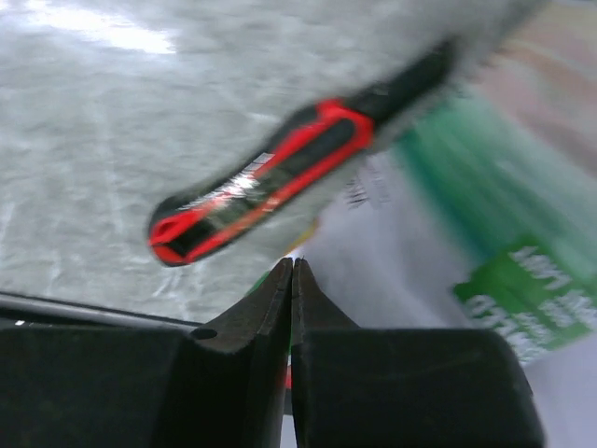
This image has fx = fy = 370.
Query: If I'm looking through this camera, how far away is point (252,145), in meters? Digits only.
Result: 0.185
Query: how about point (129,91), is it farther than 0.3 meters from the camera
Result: no
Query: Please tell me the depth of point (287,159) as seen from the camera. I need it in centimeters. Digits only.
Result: 17.1
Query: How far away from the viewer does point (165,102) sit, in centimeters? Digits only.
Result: 17.1
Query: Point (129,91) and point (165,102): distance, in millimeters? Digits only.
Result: 16
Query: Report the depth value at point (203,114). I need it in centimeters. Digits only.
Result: 17.4
